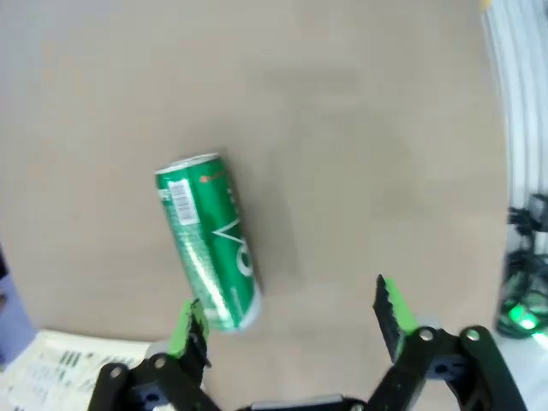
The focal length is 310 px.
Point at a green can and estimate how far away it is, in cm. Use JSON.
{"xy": [194, 190], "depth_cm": 19.5}
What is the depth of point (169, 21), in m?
0.220
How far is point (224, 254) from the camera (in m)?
0.211
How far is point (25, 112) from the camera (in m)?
0.251
